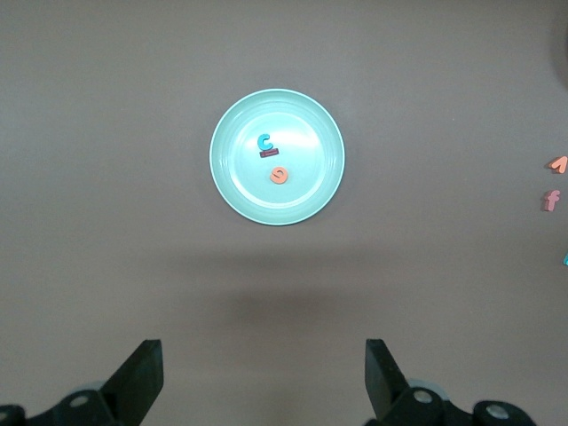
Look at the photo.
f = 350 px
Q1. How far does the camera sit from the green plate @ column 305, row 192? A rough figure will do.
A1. 0.53 meters.

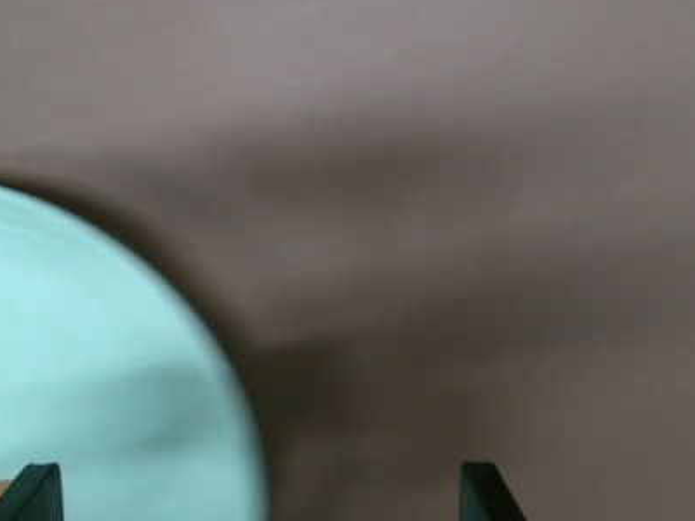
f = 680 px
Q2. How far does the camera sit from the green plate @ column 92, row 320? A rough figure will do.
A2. 0.21 meters.

